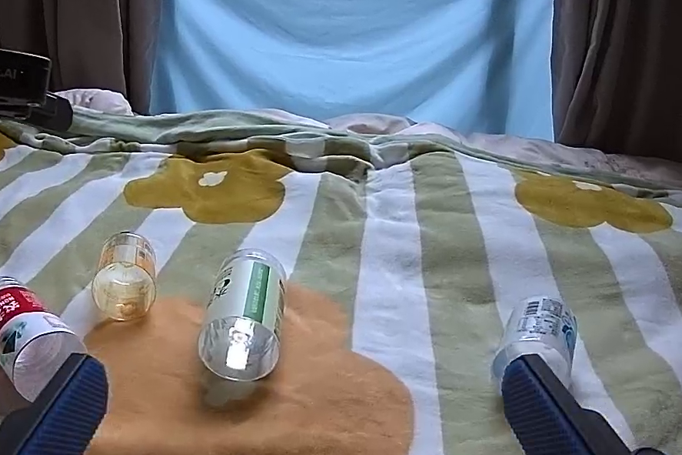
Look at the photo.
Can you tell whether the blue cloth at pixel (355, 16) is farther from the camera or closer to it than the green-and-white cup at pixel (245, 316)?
farther
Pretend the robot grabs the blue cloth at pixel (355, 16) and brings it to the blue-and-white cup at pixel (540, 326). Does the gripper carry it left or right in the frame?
right
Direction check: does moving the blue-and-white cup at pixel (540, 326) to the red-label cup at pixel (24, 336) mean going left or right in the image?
left
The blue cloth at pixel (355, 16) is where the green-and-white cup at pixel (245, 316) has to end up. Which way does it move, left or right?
right
